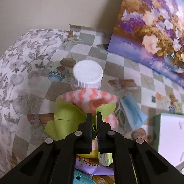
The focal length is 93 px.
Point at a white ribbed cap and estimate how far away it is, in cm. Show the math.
Position in the image: (87, 74)
Opposite edges: (72, 73), (103, 75)
Size in the image = √((103 − 72)² + (75 − 73)²) = 31 px
Physical size ≈ 4.9 cm
Depth = focal length × physical size ÷ size in the image = 93 × 4.9 ÷ 31 = 14.7 cm
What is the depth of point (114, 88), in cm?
26.0
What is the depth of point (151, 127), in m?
0.221
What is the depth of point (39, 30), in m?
0.361
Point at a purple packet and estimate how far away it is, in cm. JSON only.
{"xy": [86, 167], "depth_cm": 11.9}
